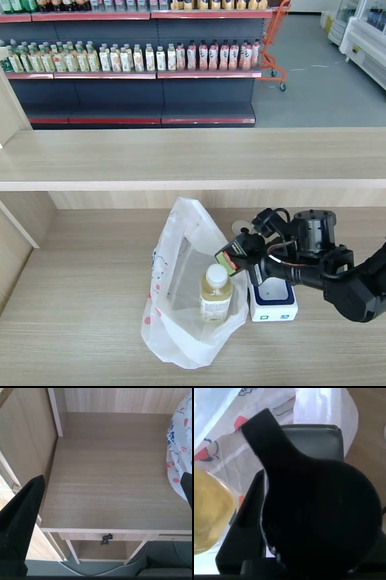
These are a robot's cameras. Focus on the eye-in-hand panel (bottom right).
**Question:** Looking at this photo, what's the depth of the spot at pixel (232, 480) (cm)? Reply in plain English.
**Answer:** The spot at pixel (232, 480) sits about 22.2 cm away.

**Question:** From this vantage point, how far off is the spot at pixel (217, 459) (cm)? Reply in plain English.
**Answer:** Roughly 23.0 cm from the viewpoint.

**Question:** Give me the range from the camera to the spot at pixel (233, 464). [cm] Reply in plain English.
**Answer:** Somewhere near 22.5 cm.

**Question:** Give me the range from the camera to the spot at pixel (225, 425). [cm] Reply in plain English.
**Answer:** I'd estimate 22.7 cm.

**Question:** I'd like the distance from the camera to the spot at pixel (241, 396). [cm] Reply in plain English.
**Answer:** Roughly 21.6 cm from the viewpoint.

**Question:** Give me the range from the camera to the spot at pixel (200, 459). [cm] Reply in plain English.
**Answer:** It's about 23.0 cm away.

**Question:** Is the spot at pixel (368, 464) more than 13 cm from where the picture was taken? Answer yes or no.
**Answer:** yes

